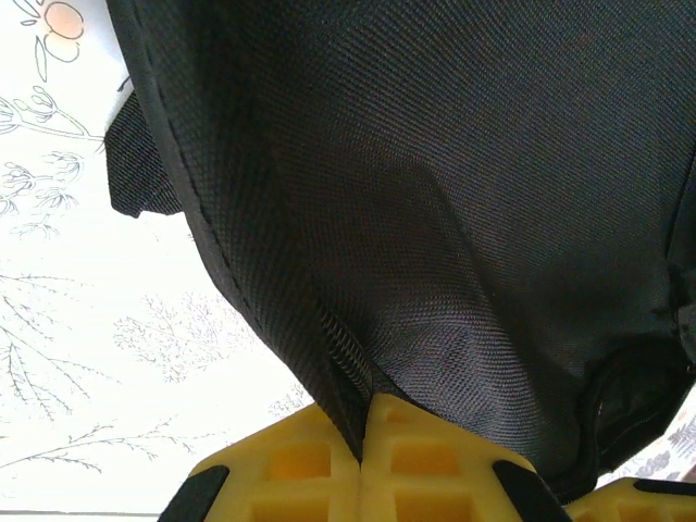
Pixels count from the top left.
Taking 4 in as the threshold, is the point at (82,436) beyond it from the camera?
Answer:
Yep.
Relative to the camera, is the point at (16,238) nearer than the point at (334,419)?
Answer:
Nope.
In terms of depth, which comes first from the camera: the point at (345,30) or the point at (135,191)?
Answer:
The point at (345,30).
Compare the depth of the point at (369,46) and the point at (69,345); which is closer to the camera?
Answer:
The point at (369,46).
